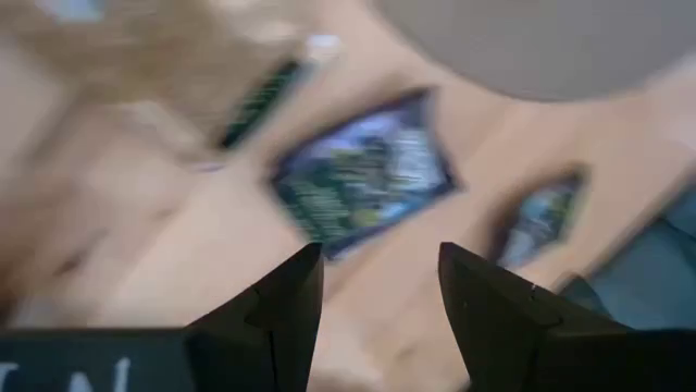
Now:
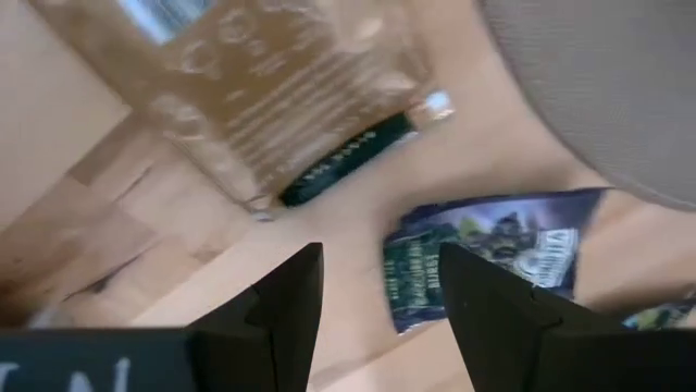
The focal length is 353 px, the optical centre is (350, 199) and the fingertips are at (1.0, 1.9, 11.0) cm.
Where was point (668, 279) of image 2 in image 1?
[556, 163]
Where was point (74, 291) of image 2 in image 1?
[53, 270]
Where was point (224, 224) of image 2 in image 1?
[174, 180]
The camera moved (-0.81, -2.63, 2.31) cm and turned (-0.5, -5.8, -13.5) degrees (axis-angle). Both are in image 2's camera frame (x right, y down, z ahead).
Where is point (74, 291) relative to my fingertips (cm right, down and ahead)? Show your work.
In image 1: (53, 270)
Lens distortion: small
With the camera's turn undone = (53, 270) rotated by (0.5, 5.8, 13.5) degrees = (102, 200)
Parallax in y = 200 - 291 = -91 px
Pixels from centre = 200 - 199 = 1 px
Depth = (focal length · move down - pixels from centre · move ahead) / parallax = (353 · (-2.63) - 1 · 2.31) / (-91) = (-928.39 - 2.31) / (-91) = -930.7 / (-91) = 10.2 cm
Right of the camera = (x - centre x) · depth / focal length = (74 - 350) · 10.2 / 353 = -8.0 cm
Down from the camera = (y - centre y) · depth / focal length = (291 - 199) · 10.2 / 353 = 2.7 cm
From the fingertips = (right, down, depth) - fingertips = (-8.0, 2.7, 10.2) - (1.0, 1.9, 11.0) = (-9.0, 0.8, -0.8) cm
Would closing now pinch that exact spot? no
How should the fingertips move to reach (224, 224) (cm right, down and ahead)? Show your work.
In image 1: (174, 180)
Lens distortion: small
With the camera's turn undone = (174, 180) rotated by (0.5, 5.8, 13.5) degrees = (225, 143)
Parallax in y = 143 - 224 = -81 px
Pixels from centre = 143 - 199 = -56 px
Depth = (focal length · move down - pixels from centre · move ahead) / parallax = (353 · (-2.63) - (-56) · 2.31) / (-81) = (-928.39 - (-129.36)) / (-81) = -799.03 / (-81) = 9.9 cm
Right of the camera = (x - centre x) · depth / focal length = (224 - 350) · 9.9 / 353 = -3.5 cm
Down from the camera = (y - centre y) · depth / focal length = (224 - 199) · 9.9 / 353 = 0.7 cm
From the fingertips = (right, down, depth) - fingertips = (-3.5, 0.7, 9.9) - (1.0, 1.9, 11.0) = (-4.5, -1.2, -1.1) cm
Would closing now pinch that exact spot? maybe
